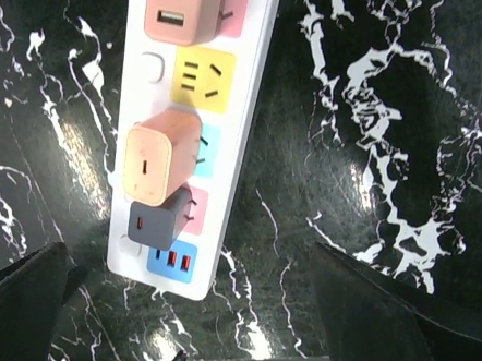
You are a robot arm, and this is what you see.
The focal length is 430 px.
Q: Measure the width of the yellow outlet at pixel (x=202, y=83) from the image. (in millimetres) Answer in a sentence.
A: The span of the yellow outlet at pixel (x=202, y=83) from edge to edge is 33 millimetres.
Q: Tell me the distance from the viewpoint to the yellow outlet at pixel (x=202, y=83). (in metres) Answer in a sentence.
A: Along the camera's viewing axis, the yellow outlet at pixel (x=202, y=83) is 0.240 metres out.
